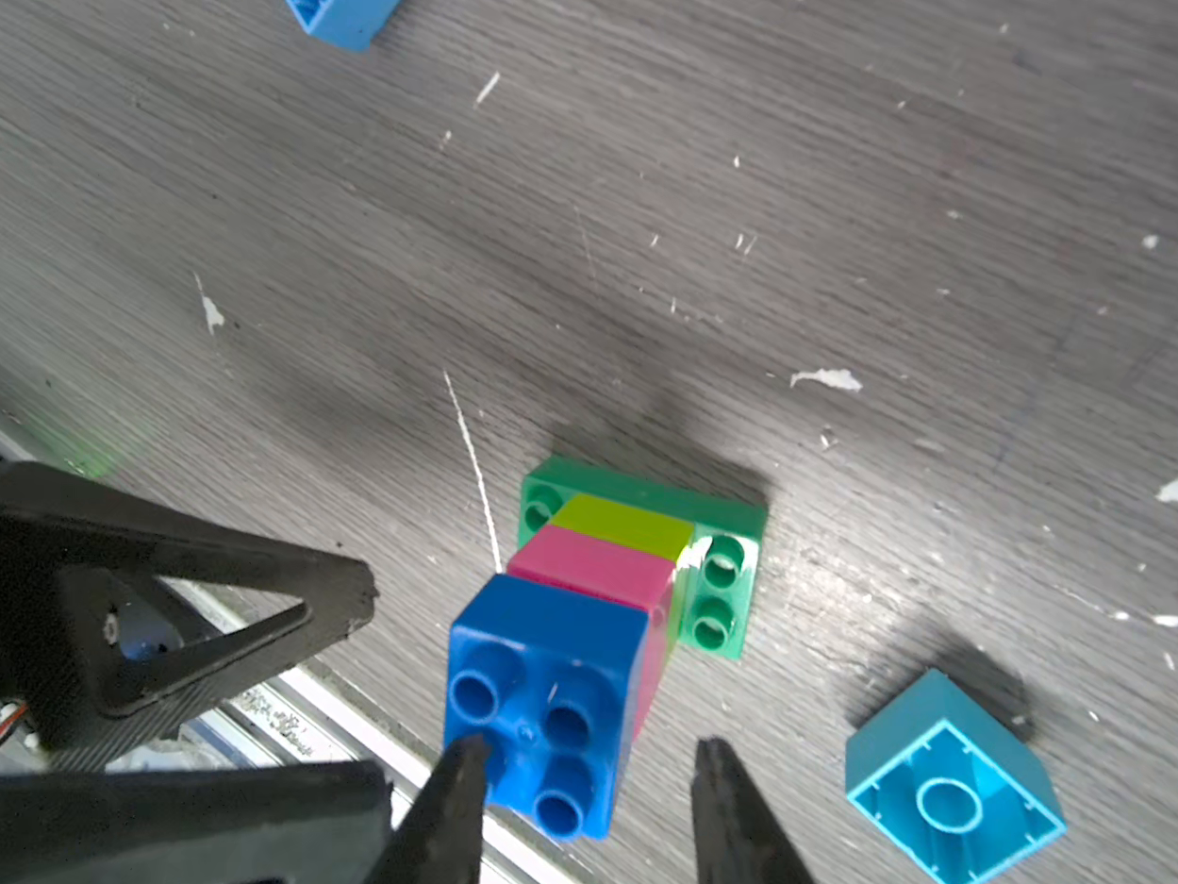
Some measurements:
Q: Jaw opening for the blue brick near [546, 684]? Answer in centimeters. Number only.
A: 3.4
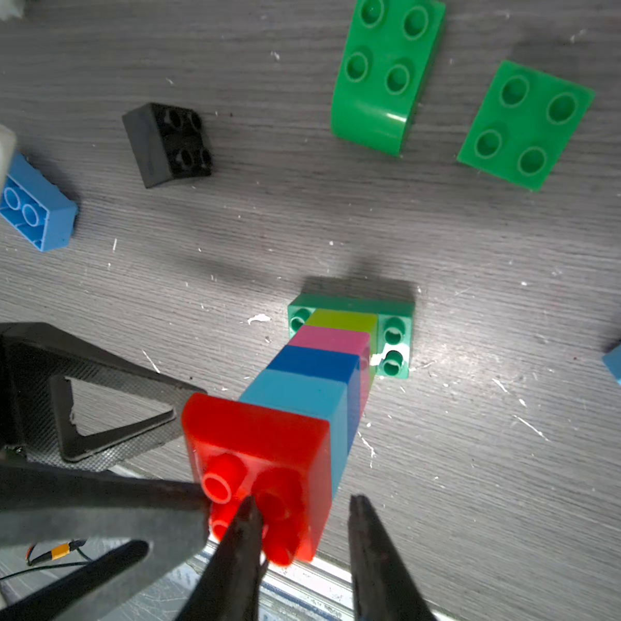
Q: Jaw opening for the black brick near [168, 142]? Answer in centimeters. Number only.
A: 3.7
